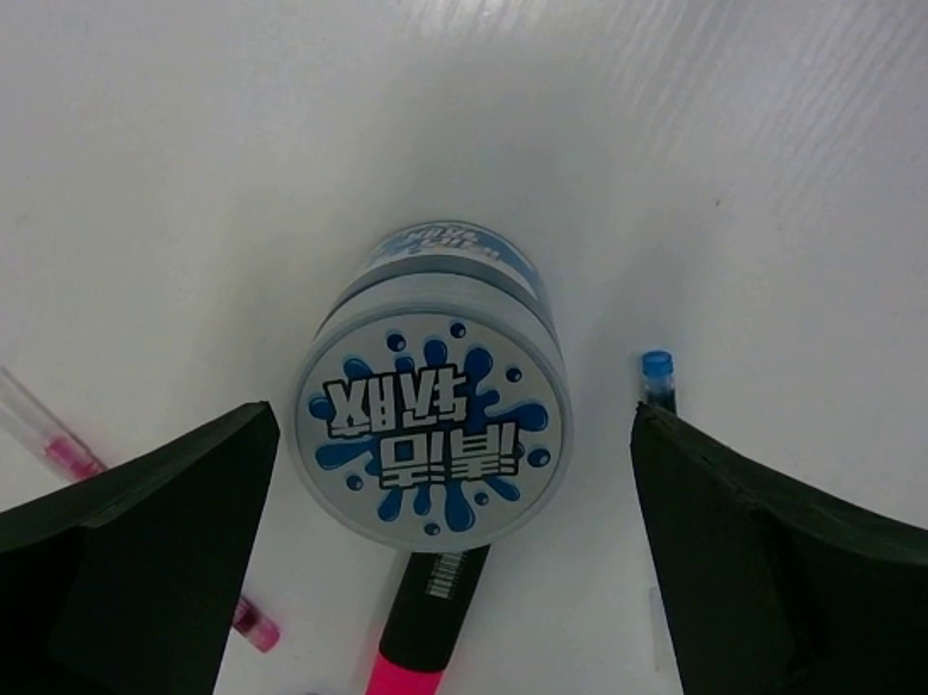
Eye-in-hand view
Input: If objects in the photo were listed from top to bottom, which of the red pen at (48, 437) or the pink highlighter at (420, 644) would come later?
Output: The pink highlighter.
Input: Suppose something hits the pink highlighter at (420, 644) on the side next to the red pen at (48, 437). Does the pink highlighter at (420, 644) move left or right in the image?
Output: Right.
